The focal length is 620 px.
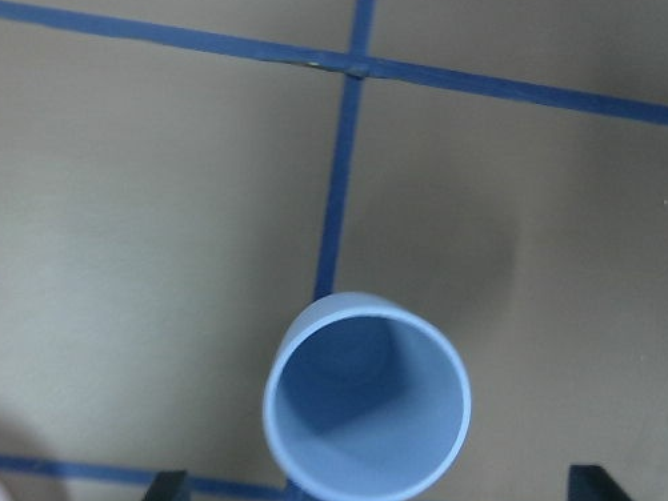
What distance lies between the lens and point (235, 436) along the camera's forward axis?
1.141ft

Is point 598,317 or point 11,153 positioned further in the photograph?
point 598,317

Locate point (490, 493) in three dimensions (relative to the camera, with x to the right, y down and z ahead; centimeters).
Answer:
(9.1, 14.1, 36.1)

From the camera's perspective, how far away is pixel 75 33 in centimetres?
30.9

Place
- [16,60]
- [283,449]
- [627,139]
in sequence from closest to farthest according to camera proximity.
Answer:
[283,449], [16,60], [627,139]

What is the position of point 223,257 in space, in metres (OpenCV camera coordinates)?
(-0.059, 0.004, 0.332)

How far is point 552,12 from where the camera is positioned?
1.043 ft

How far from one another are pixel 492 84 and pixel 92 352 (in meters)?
0.26

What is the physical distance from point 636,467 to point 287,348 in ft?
0.80

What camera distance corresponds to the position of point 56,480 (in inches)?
13.65

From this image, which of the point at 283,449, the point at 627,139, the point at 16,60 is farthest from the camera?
the point at 627,139

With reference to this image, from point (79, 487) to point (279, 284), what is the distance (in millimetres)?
162

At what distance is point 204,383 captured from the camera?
34.2cm

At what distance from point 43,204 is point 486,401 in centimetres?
26.2

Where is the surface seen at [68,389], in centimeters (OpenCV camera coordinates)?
(-14.5, 7.6, 33.9)

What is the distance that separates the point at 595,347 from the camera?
1.144 ft

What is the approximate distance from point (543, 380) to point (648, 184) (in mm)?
121

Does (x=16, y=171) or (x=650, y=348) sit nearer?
(x=16, y=171)

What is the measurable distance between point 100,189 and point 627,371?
1.001ft

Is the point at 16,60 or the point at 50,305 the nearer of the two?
the point at 16,60

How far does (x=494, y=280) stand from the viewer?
0.34m

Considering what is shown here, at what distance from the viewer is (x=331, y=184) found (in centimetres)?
32.8

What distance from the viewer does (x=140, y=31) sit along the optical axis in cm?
31.1
